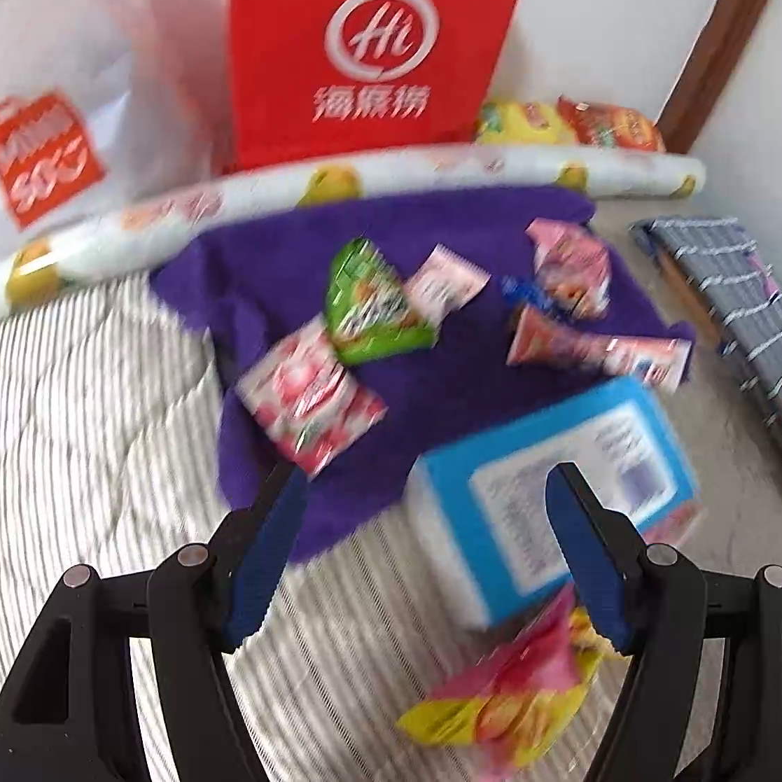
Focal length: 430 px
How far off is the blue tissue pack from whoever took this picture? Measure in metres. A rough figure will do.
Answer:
0.19 m
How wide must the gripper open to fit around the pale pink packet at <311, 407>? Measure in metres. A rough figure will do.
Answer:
0.06 m
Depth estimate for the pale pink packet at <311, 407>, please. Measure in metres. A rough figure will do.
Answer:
0.24 m
